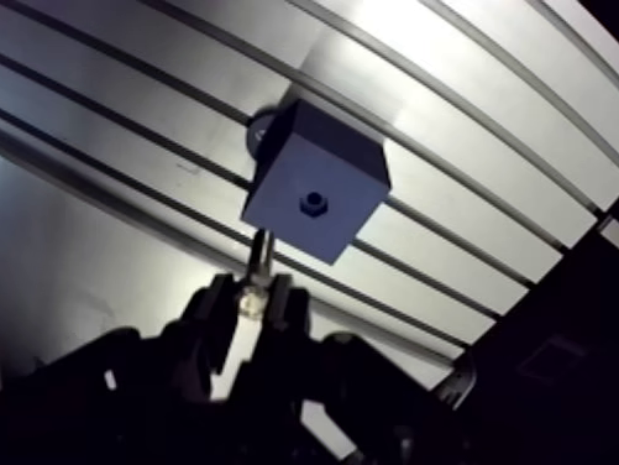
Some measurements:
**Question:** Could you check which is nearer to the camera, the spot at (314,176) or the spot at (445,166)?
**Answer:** It looks like the spot at (314,176) is nearer.

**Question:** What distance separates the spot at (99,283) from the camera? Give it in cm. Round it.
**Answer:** Looks like 44 cm.

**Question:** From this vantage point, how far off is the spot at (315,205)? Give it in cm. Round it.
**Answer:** Looks like 32 cm.

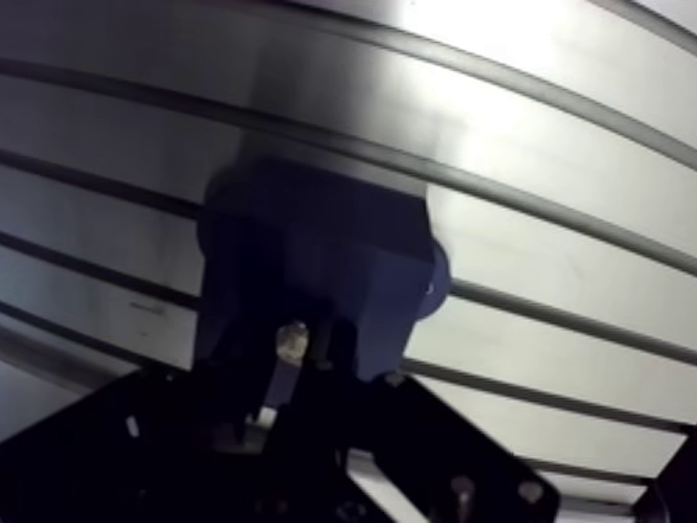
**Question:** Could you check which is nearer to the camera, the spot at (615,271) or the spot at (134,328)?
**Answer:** It looks like the spot at (615,271) is nearer.

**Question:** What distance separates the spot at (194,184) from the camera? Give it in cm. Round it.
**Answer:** Looks like 24 cm.

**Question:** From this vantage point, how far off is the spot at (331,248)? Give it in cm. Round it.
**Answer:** Looks like 17 cm.

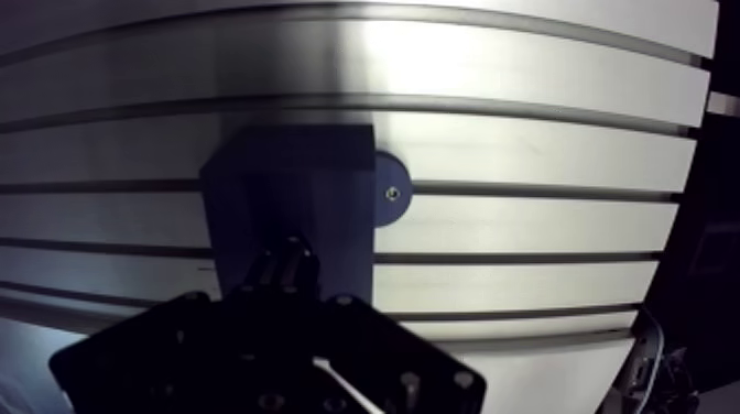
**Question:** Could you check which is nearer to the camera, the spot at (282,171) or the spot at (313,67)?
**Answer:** It looks like the spot at (282,171) is nearer.

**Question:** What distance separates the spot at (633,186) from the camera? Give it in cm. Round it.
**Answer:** Looks like 24 cm.

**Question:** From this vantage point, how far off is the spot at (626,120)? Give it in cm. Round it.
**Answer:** Looks like 23 cm.

